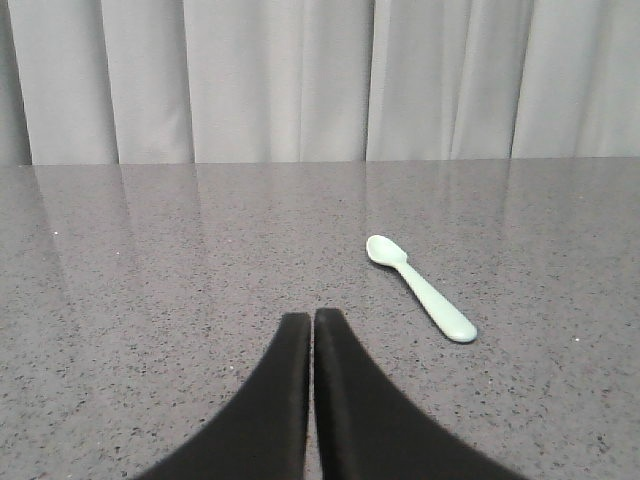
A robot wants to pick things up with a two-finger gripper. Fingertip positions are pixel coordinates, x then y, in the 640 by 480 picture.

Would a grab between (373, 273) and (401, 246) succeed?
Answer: Yes

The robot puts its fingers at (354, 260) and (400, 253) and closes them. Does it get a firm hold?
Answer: No

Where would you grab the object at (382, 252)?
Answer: [[391, 289], [431, 282]]

